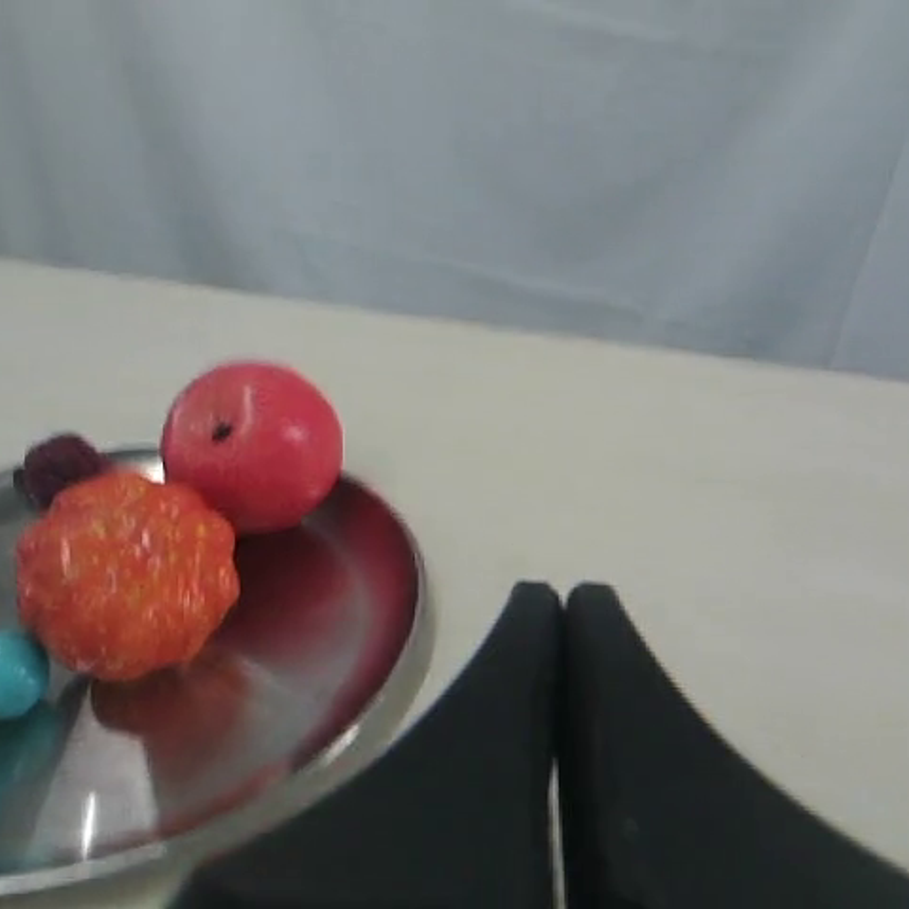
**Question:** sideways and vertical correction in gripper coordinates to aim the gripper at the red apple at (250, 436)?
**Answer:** left: 5.4 inches / down: 3.6 inches

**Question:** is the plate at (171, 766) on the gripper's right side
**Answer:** nope

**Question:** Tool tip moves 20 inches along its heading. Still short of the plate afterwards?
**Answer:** nope

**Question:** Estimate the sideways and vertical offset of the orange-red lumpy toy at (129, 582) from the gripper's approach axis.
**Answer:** left: 6.4 inches / down: 4.7 inches

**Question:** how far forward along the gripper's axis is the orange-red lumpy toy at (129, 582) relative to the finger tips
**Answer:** ~8.9 inches

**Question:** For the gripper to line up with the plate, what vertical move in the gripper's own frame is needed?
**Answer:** down: 6.8 inches

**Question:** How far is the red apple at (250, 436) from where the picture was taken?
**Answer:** ~17.5 inches

